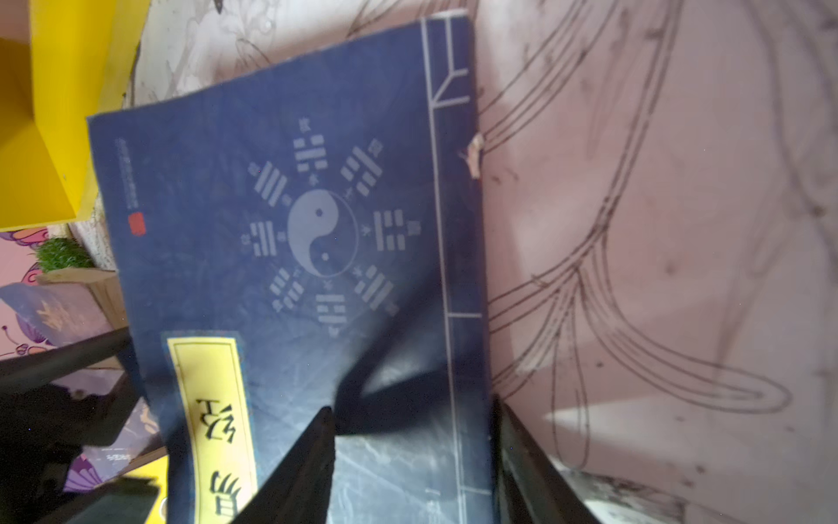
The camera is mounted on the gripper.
Query: Could you estimate how far the yellow label seen at (205,357) is from the fingertips of the gripper? Reply in plain English.
Result: roughly 0.077 metres
